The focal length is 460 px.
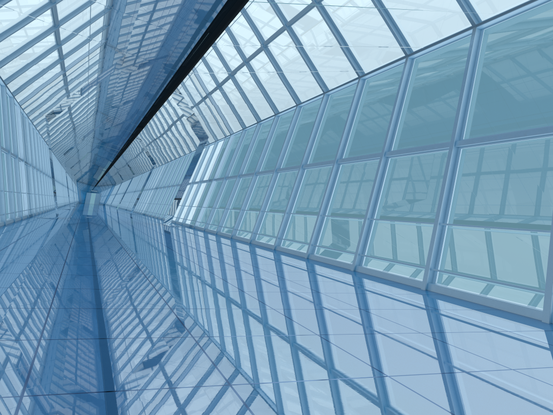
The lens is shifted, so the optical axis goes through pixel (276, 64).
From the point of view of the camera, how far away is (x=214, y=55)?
8536 millimetres

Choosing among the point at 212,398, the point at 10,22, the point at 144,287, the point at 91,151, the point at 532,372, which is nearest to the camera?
the point at 212,398

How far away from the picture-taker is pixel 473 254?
4353 centimetres

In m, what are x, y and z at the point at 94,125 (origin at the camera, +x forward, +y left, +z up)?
(19.11, 7.60, -2.51)

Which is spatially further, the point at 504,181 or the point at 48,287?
the point at 504,181

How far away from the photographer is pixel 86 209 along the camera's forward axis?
4000 cm

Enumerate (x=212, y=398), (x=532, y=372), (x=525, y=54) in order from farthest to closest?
(x=525, y=54) > (x=532, y=372) > (x=212, y=398)

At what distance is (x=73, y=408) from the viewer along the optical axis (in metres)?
2.05

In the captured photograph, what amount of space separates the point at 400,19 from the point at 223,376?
6.07m

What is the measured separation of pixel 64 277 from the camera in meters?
5.38

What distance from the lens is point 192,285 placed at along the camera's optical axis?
218 inches

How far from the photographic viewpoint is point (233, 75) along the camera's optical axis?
10.3 meters

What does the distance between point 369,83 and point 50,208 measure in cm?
3139

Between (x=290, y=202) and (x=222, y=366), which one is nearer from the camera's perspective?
(x=222, y=366)

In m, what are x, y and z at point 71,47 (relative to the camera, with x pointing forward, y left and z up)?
(9.95, 4.46, 0.37)

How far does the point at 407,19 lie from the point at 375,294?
420 cm

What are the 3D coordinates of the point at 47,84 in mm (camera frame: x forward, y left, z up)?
(14021, 7013, -585)

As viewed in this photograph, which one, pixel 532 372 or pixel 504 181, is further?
pixel 504 181

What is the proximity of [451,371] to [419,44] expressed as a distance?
23.1ft

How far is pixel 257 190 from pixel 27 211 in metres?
16.8

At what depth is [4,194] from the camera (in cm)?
1346

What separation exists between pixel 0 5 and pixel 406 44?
791 cm

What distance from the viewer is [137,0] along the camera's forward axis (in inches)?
270
